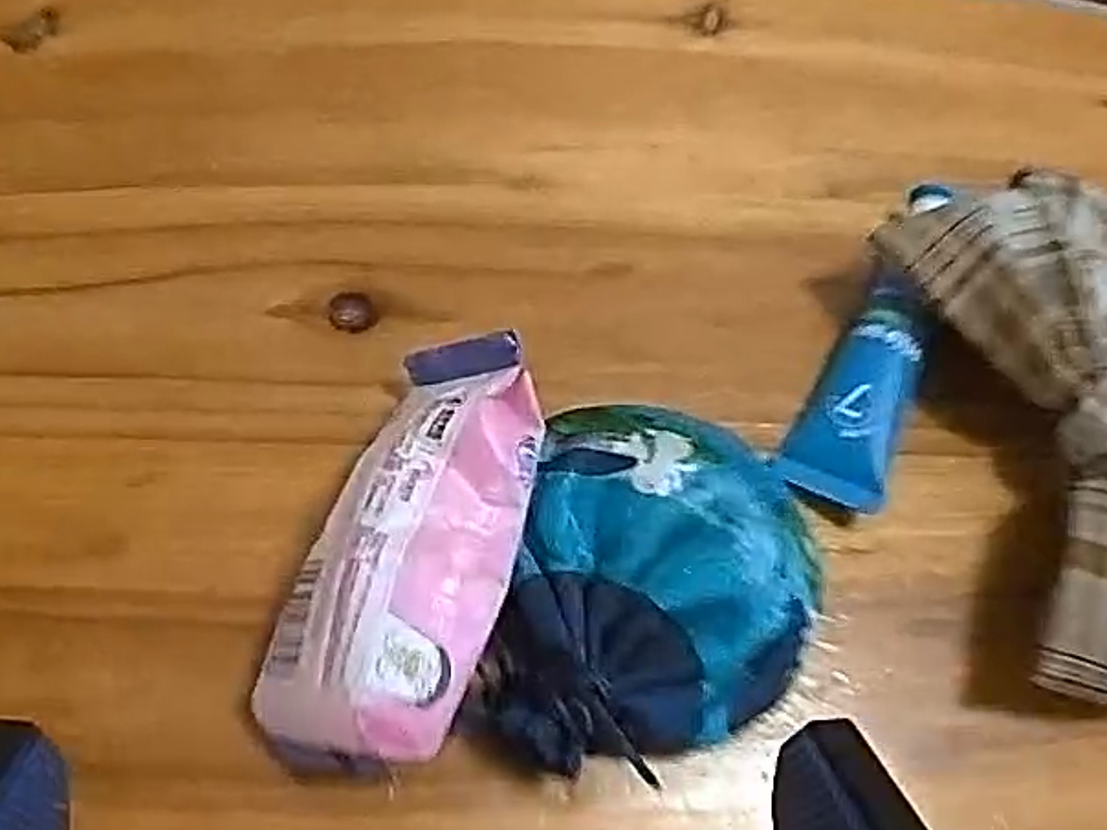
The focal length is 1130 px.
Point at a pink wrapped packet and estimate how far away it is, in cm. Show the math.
Pixel: (396, 583)
Edges: (328, 513), (507, 593)
Size in pixels = sqrt((507 - 328)**2 + (593 - 513)**2) = 196 px
True size ~ 3.9 cm
Depth = focal length * true size / size in pixels = 1130 * 3.9 / 196 = 22.5 cm
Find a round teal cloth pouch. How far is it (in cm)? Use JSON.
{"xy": [662, 594], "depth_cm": 21.2}
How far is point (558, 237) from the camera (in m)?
0.271
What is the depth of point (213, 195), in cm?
27.4
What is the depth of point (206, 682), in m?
0.231
